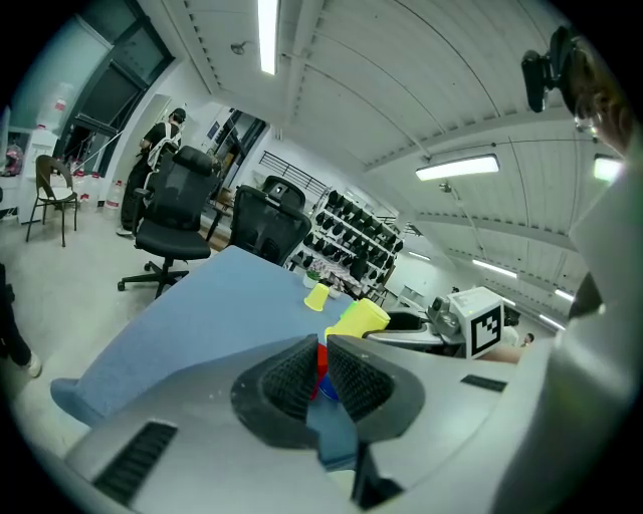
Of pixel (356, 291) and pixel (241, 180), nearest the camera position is pixel (356, 291).
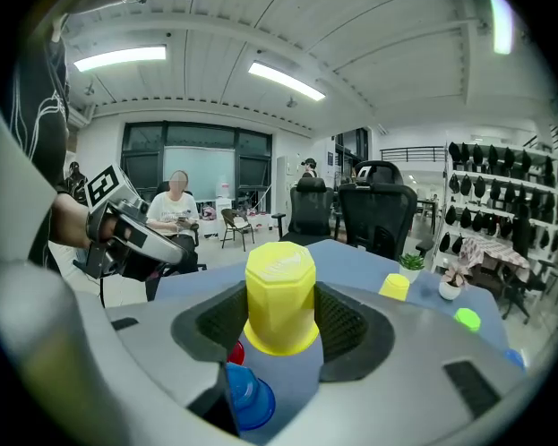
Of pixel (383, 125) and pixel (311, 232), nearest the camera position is pixel (311, 232).
